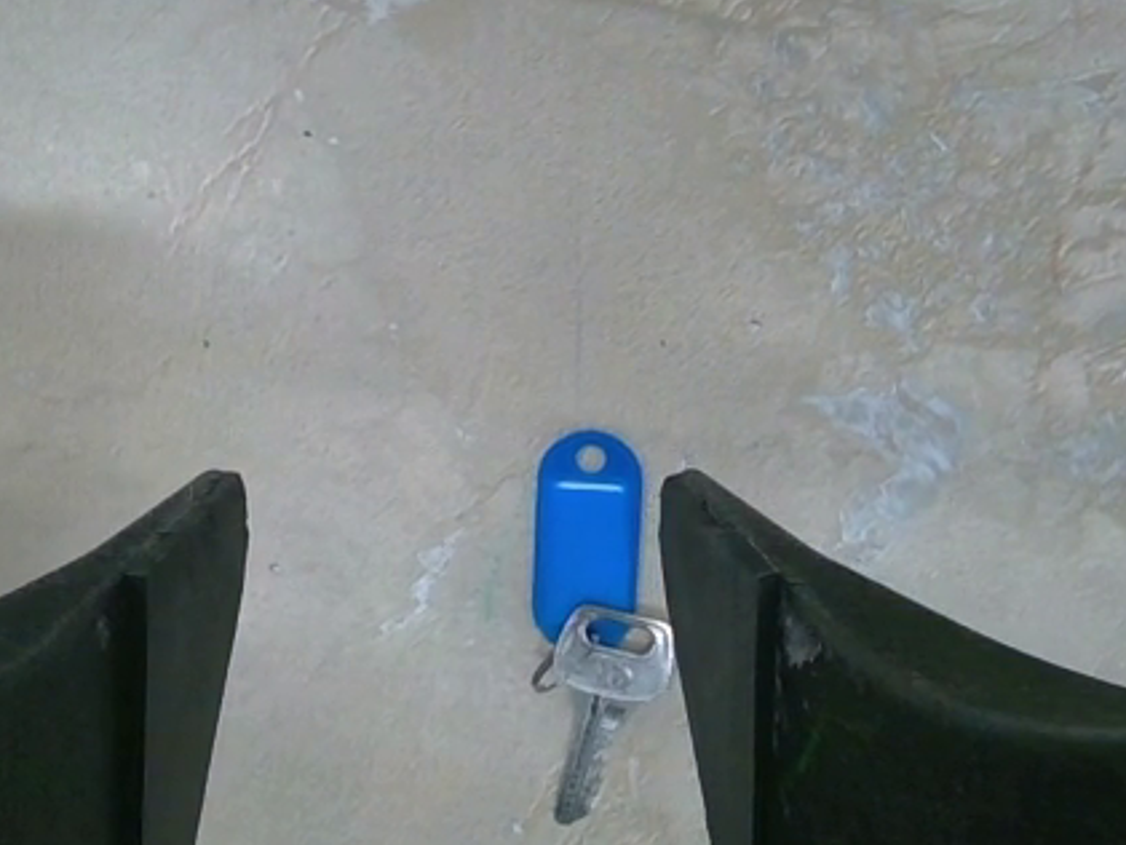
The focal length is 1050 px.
the blue tag span across (mm): 22
the blue tag real-world length (mm): 37
the blue tag z distance from camera (mm): 221
